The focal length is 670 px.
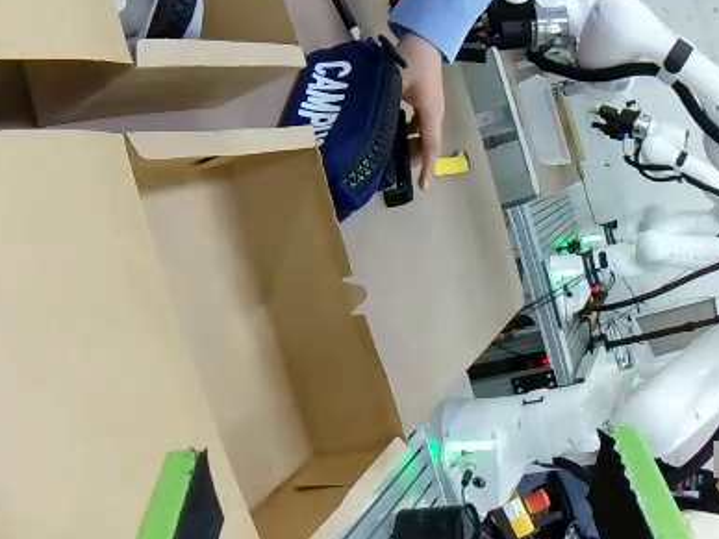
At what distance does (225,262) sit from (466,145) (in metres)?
0.673

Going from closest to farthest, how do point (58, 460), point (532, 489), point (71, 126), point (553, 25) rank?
point (58, 460) < point (71, 126) < point (553, 25) < point (532, 489)

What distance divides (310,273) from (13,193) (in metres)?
0.286

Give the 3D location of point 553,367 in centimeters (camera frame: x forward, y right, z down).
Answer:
(212.5, 63.3, 32.0)

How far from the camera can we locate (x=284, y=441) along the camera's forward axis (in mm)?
491

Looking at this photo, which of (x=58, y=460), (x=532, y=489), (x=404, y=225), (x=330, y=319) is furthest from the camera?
(x=532, y=489)

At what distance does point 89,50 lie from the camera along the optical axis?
28.1 cm

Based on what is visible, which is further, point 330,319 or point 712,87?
point 712,87

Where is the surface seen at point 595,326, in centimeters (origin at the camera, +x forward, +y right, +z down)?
(266.3, 97.7, 23.6)

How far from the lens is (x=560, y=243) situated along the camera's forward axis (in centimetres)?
232.4

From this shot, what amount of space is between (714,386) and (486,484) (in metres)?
0.394

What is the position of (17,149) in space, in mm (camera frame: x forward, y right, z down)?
(222, -125, -44)

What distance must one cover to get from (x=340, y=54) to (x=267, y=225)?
258mm

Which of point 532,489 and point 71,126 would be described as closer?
point 71,126

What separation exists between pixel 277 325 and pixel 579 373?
1.938 m

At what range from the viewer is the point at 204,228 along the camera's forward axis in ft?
1.530

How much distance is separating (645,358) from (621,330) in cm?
28.6

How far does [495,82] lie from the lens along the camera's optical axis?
1936 mm

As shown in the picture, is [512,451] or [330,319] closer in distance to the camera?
[330,319]

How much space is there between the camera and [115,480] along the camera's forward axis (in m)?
0.226

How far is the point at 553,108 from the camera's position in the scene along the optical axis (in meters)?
2.166

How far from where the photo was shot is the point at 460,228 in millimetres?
953

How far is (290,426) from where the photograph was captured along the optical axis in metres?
0.501
